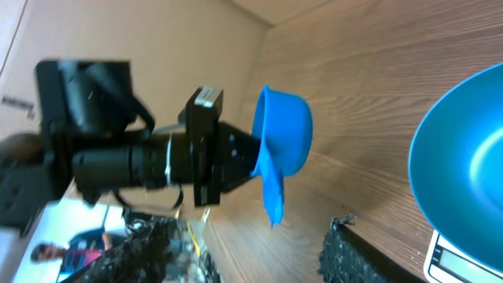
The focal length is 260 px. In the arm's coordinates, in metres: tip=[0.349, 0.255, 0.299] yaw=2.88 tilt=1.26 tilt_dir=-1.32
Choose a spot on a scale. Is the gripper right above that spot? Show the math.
Scale: pixel (449, 266)
Spot straight below the gripper: (480, 266)
Offset right in the picture ≈ -0.055 m
Offset up in the picture ≈ 0.009 m
Picture right, in the arm's axes = (cos(yaw), sin(yaw)) = (cos(2.88), sin(2.88)) = (-0.966, 0.259)
Picture up, in the arm's axes = (-sin(yaw), cos(yaw)) = (-0.259, -0.966)
Move = offset right * picture right + offset up * picture up = -0.055 * (-0.966, 0.259) + 0.009 * (-0.259, -0.966) = (0.051, -0.023) m
Goal = tip + move = (0.349, 0.255) + (0.051, -0.023) = (0.400, 0.232) m
Distance to move = sqrt(0.051^2 + (-0.023)^2) = 0.056 m
Lined up (within 0.02 m)? 0.056 >= 0.02, so no
